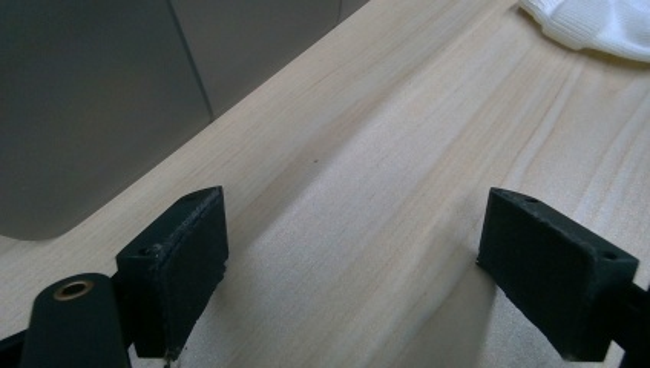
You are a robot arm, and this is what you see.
From where the picture was taken, pixel 540,152 is about one hundred twenty-four millimetres away.
The distance from the camera to pixel 350,187 comes out to one hundred seventeen millimetres.
Pixel 508,264 appears at a camera distance of seventy-nine millimetres.
The range from the camera to pixel 521,114 is one hundred thirty-two millimetres.
Pixel 525,187 has a depth from the camera of one hundred seventeen millimetres.
When pixel 121,40 and pixel 468,195 are compared by camera distance, the farther is pixel 468,195.
The real-world distance between pixel 525,187 and pixel 121,40 is approximately one hundred thirty-one millimetres.
